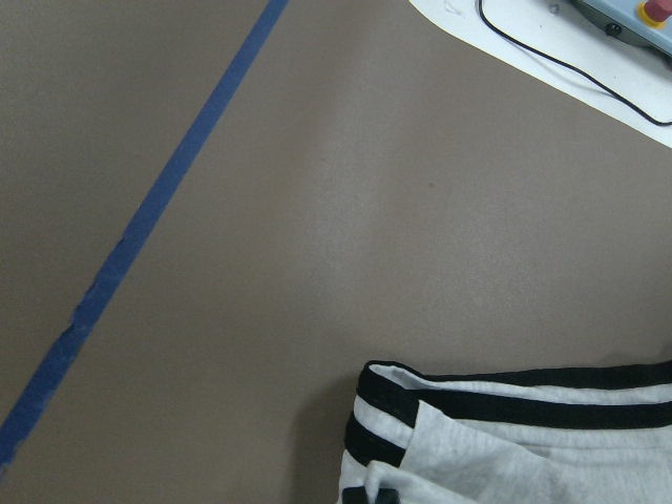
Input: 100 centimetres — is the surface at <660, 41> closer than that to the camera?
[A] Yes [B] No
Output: A
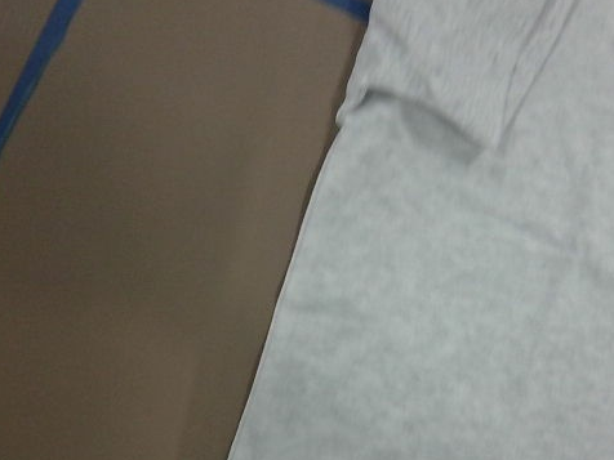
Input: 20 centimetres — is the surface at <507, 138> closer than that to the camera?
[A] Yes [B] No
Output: B
